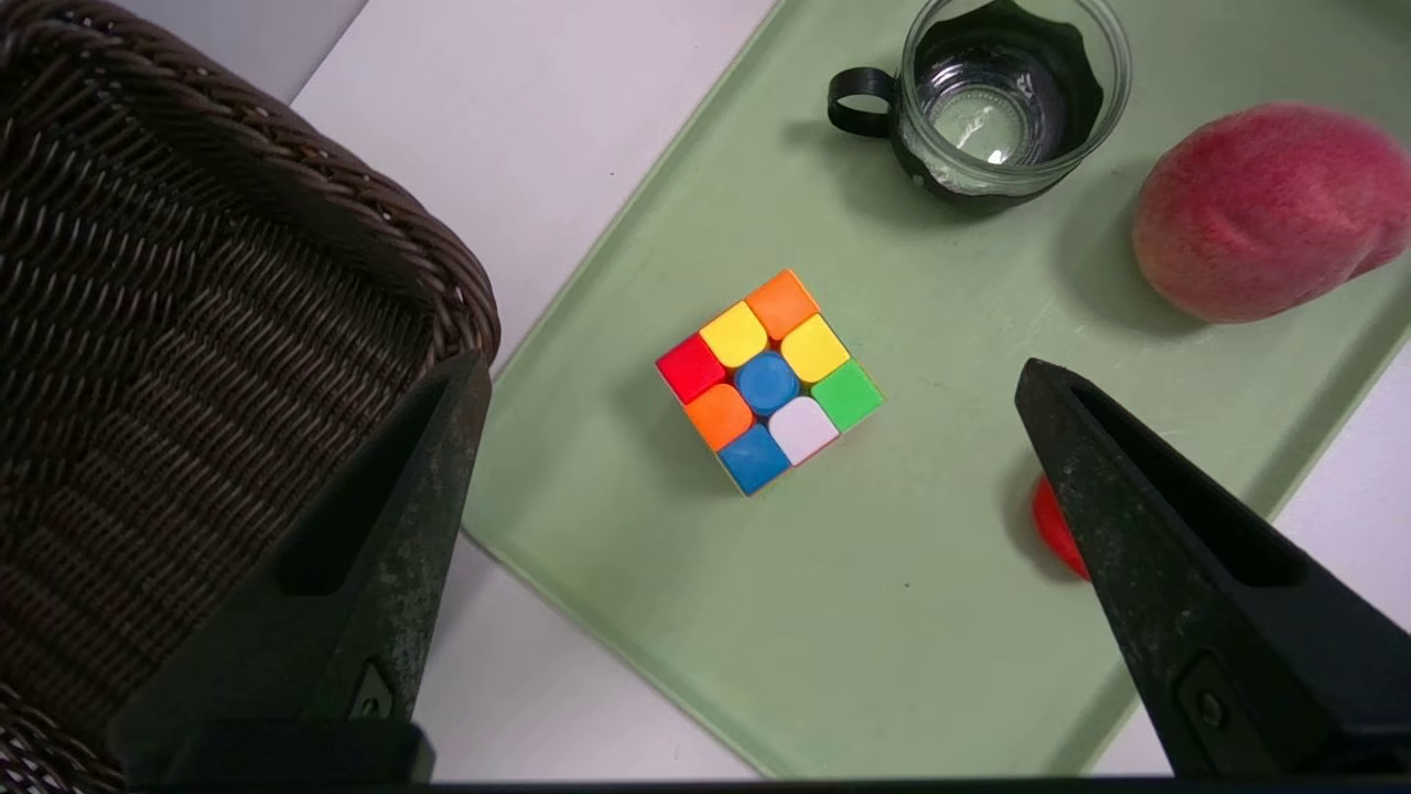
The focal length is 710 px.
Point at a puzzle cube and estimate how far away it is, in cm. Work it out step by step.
Pixel: (768, 379)
Endpoints: (719, 315), (817, 451)
Apparent size = sqrt((817 - 719)^2 + (451 - 315)^2) = 168 px
Physical size: about 5.5 cm
Depth = focal length * physical size / apparent size = 710 * 5.5 / 168 = 23.2 cm
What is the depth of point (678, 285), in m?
0.297
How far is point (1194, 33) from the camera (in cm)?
28.2
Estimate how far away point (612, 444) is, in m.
0.294
